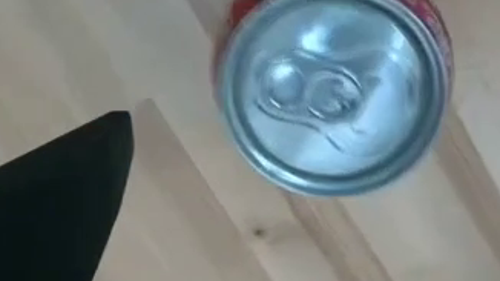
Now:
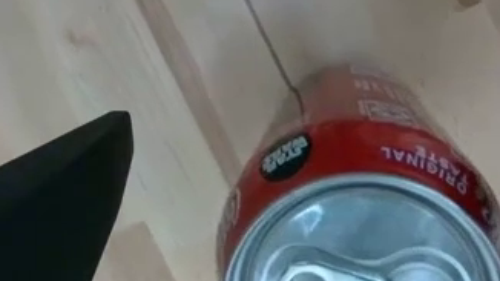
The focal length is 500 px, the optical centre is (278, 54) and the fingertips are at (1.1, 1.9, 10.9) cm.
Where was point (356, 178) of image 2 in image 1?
out of view
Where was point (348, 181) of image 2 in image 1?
out of view
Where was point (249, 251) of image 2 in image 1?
[240, 51]
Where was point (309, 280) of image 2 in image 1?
[287, 74]
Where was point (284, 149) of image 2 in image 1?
out of view
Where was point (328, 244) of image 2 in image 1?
[302, 46]
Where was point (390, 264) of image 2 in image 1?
[351, 59]
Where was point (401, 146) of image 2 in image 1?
out of view
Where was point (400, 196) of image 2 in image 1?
[362, 6]
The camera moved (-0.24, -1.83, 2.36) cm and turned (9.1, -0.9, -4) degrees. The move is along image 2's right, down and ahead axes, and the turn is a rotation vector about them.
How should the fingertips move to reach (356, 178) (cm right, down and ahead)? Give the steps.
Match in image 1: out of view, so can't triangulate
Estimated depth ≈ 9.4 cm
Right of the camera = (x - centre x) * depth / focal length = (356 - 278) * 9.4 / 500 = 1.5 cm
Down from the camera = (y - centre y) * depth / focal length = (178 - 54) * 9.4 / 500 = 2.3 cm
Offset = (right, down, depth) - fingertips = (1.5, 2.3, 9.4) - (1.1, 1.9, 10.9) = (0.4, 0.4, -1.5) cm
Between the fingers? yes
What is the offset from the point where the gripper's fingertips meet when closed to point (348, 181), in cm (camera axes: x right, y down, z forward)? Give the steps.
Match in image 1: out of view, so can't triangulate
Estimated depth ≈ 9.4 cm
Right of the camera = (x - centre x) * depth / focal length = (348 - 278) * 9.4 / 500 = 1.3 cm
Down from the camera = (y - centre y) * depth / focal length = (181 - 54) * 9.4 / 500 = 2.4 cm
Offset = (right, down, depth) - fingertips = (1.3, 2.4, 9.4) - (1.1, 1.9, 10.9) = (0.2, 0.5, -1.5) cm
Between the fingers? yes
